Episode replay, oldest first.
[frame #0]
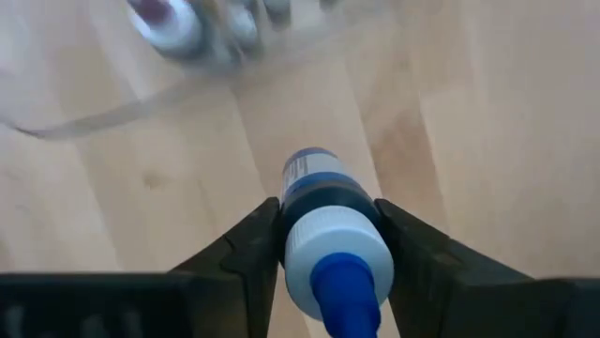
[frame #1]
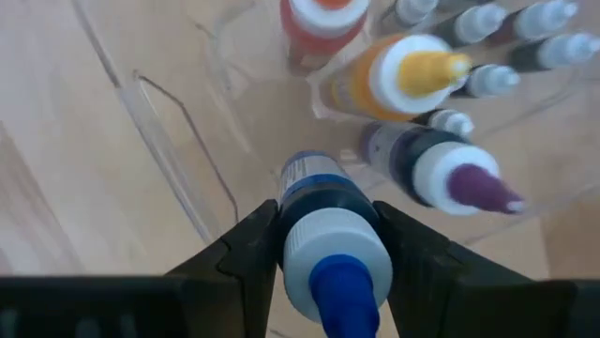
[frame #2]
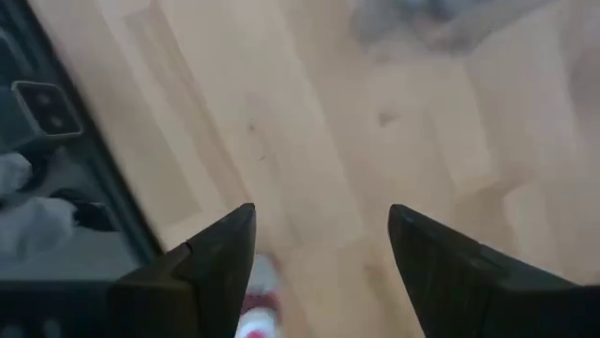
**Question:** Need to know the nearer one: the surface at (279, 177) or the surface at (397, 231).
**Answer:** surface at (397, 231)

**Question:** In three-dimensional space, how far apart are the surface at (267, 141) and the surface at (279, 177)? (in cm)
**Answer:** 3.6

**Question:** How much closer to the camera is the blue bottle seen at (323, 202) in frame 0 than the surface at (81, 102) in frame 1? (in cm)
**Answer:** 10.4

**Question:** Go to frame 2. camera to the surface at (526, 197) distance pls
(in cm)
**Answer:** 30.6

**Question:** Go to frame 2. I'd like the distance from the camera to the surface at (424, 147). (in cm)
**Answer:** 29.0

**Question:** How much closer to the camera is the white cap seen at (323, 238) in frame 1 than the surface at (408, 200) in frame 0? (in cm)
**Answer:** 17.5

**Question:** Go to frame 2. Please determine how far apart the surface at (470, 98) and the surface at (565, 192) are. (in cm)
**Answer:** 14.4

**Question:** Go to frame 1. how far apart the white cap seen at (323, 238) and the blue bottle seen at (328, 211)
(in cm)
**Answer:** 1.0

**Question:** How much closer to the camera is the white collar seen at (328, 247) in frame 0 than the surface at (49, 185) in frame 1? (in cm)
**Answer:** 12.7

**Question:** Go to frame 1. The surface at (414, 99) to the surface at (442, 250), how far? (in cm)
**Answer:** 5.8

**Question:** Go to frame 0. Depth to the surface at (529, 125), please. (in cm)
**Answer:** 24.6

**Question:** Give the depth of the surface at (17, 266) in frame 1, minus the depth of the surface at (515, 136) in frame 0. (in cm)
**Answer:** -3.3

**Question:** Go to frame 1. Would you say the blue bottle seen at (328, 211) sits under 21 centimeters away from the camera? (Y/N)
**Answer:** Y

